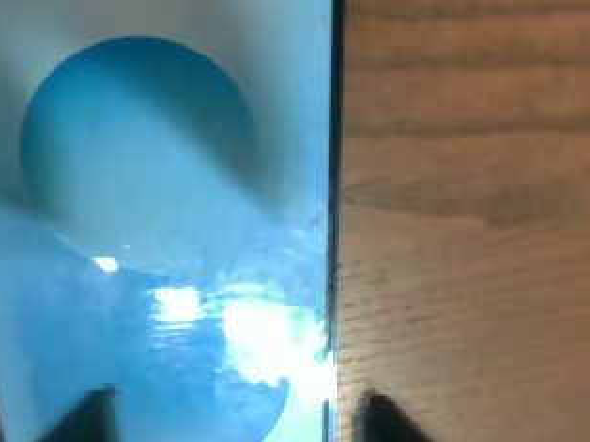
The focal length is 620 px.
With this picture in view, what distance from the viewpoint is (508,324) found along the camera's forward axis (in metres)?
0.16

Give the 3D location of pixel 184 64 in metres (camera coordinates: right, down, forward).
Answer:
(-0.019, -0.027, 0.107)

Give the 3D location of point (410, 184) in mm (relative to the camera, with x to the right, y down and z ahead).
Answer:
(25, -8, 138)

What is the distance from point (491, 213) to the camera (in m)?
0.15

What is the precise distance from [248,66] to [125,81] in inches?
0.86

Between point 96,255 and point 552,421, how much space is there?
135 mm

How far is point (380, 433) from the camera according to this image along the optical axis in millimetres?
81

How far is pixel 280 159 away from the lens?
0.12 meters

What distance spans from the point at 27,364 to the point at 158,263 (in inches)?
1.37

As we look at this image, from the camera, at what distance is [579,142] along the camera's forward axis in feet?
0.47

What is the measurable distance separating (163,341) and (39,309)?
1.02 inches

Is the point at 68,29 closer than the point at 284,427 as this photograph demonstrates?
Yes

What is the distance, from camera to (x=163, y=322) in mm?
126

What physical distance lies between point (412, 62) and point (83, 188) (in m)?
0.07

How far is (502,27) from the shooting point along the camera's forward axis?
5.07 inches

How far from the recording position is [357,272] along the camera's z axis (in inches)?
5.66

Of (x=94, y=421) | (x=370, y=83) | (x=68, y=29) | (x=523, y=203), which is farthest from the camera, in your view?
(x=523, y=203)

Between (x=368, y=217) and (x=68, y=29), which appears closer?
(x=68, y=29)

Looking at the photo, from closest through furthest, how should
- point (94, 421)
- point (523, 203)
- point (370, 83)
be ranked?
point (94, 421) → point (370, 83) → point (523, 203)

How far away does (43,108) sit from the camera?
104 millimetres

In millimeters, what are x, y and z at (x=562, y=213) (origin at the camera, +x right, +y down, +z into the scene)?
(62, -2, 151)

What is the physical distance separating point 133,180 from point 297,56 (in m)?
0.04

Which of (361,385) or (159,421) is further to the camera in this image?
(361,385)
